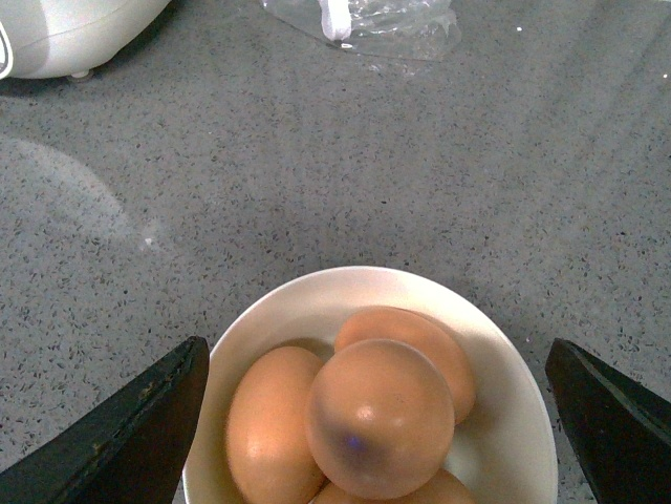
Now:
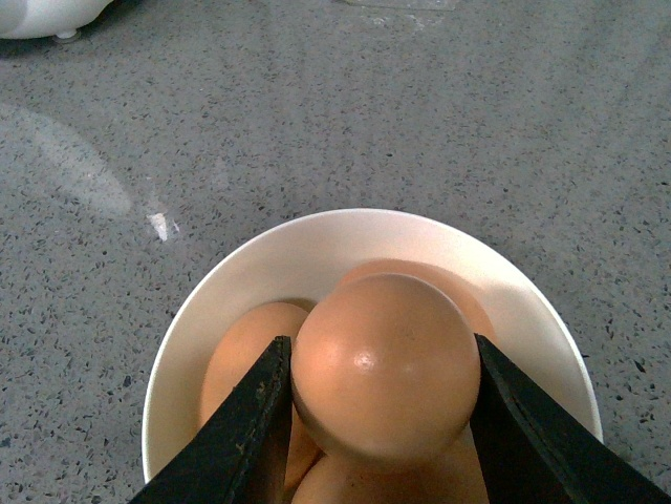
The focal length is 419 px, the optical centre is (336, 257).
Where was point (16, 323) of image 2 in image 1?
[46, 358]
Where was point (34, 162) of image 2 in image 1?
[54, 201]
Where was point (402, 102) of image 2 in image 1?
[394, 151]
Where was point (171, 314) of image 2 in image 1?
hidden
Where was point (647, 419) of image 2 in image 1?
hidden
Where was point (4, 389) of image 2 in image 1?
[39, 420]
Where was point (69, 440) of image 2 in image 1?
hidden
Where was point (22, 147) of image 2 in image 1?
[42, 186]
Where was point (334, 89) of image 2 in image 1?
[333, 136]
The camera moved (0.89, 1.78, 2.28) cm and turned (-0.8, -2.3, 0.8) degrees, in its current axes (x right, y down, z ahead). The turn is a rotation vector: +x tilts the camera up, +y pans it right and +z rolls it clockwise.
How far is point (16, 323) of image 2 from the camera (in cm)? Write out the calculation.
In image 1: (46, 358)
Lens distortion: small
Without the rotation = (46, 358) rotated by (0.8, 2.3, -0.8) degrees = (72, 353)
Parallax in x = 72 - 16 = 56 px
Pixels from centre = 72 - 336 = -264 px
Depth = (focal length * move right - pixels from centre * move ahead) / parallax = (419 * 0.89 - (-264) * 2.28) / 56 = (372.91 - (-601.92)) / 56 = 974.83 / 56 = 17.4 cm
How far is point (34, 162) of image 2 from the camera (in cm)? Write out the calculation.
In image 1: (54, 201)
Lens distortion: small
Without the rotation = (54, 201) rotated by (0.8, 2.3, -0.8) degrees = (77, 200)
Parallax in x = 77 - 34 = 43 px
Pixels from centre = 77 - 336 = -259 px
Depth = (focal length * move right - pixels from centre * move ahead) / parallax = (419 * 0.89 - (-259) * 2.28) / 43 = (372.91 - (-590.52)) / 43 = 963.43 / 43 = 22.4 cm
